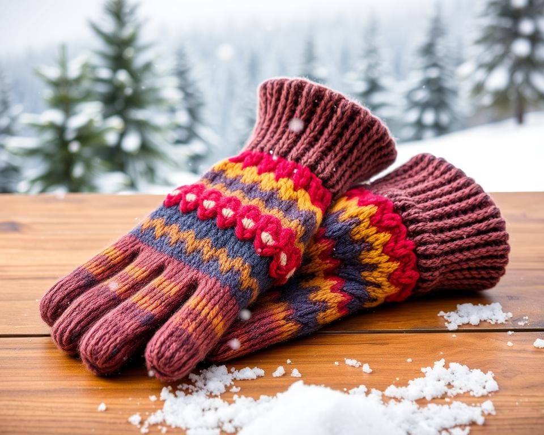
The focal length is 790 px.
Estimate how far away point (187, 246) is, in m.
0.485
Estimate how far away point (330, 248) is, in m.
0.510
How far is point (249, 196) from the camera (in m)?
0.508
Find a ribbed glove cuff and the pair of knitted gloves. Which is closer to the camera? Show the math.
Ribbed glove cuff: at (321, 133), depth: about 53.5 cm
Pair of knitted gloves: at (278, 242), depth: about 47.7 cm
Compare the depths: 47.7 < 53.5
Answer: pair of knitted gloves
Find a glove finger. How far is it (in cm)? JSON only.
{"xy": [134, 321], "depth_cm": 44.6}
